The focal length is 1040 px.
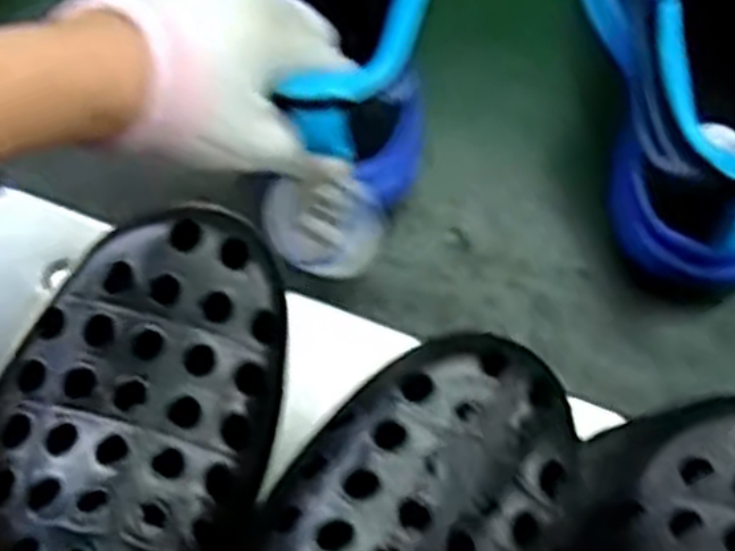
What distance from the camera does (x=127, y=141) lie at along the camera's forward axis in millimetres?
362

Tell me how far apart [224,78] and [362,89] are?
6.3 cm

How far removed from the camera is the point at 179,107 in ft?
1.172

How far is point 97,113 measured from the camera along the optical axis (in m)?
0.347

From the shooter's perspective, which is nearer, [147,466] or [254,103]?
[147,466]

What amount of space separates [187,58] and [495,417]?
16.4 cm

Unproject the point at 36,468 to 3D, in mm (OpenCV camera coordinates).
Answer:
(-91, 53, 280)

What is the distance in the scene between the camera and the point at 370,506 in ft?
0.873

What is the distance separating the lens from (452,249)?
496 mm

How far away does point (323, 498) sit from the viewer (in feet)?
0.883

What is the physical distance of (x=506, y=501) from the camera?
27.9 cm

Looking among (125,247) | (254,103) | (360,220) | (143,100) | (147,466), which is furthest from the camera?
(360,220)

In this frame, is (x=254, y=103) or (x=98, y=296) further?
(x=254, y=103)

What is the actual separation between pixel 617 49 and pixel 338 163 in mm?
156

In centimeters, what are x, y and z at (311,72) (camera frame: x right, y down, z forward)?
(-2.2, -7.8, 40.5)

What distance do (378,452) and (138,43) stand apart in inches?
6.40

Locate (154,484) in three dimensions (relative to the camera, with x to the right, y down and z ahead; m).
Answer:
(-0.057, 0.056, 0.275)

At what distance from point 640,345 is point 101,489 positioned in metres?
0.300

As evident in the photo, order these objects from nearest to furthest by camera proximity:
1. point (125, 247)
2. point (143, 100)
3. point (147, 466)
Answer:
point (147, 466)
point (125, 247)
point (143, 100)

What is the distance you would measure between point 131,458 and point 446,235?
25.1 cm

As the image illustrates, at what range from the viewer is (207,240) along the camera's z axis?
0.994 ft

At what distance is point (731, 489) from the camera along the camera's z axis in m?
0.335

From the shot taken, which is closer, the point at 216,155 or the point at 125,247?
the point at 125,247
